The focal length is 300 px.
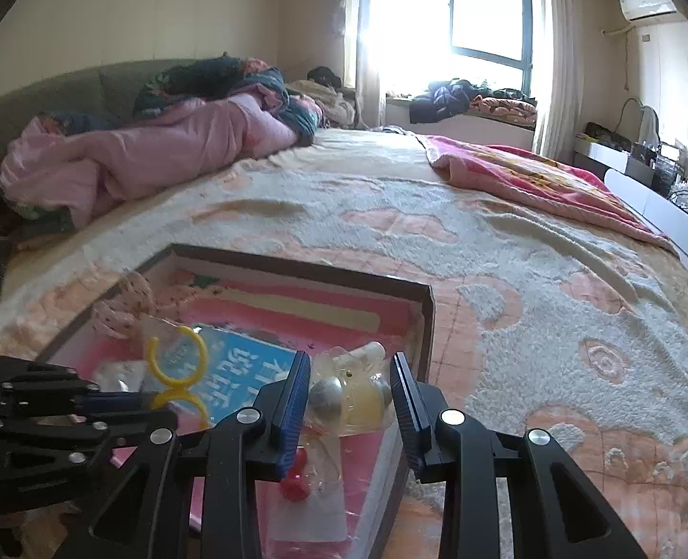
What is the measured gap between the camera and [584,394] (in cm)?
17.3

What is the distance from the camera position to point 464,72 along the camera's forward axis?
2358 mm

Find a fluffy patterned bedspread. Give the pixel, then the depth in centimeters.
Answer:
[545, 309], 27.1 centimeters

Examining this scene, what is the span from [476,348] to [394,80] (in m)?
3.016

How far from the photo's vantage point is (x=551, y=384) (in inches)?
7.50

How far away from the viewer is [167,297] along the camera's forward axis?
0.250 m

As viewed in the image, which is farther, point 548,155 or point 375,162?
point 548,155

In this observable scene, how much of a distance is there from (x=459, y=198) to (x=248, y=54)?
2476 millimetres

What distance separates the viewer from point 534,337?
0.240 metres

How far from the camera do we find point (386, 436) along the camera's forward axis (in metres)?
0.167

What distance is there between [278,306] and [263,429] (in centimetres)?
20.6

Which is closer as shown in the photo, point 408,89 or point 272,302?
point 272,302

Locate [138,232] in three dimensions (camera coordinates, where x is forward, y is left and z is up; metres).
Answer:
(0.433, 0.371, 0.087)

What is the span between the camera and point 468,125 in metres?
2.198

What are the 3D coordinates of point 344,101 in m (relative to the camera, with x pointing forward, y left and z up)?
(2.005, 0.004, 1.387)

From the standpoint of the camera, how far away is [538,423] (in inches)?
6.40

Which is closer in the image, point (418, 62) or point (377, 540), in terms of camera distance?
point (377, 540)

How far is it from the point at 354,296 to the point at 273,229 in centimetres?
21.8
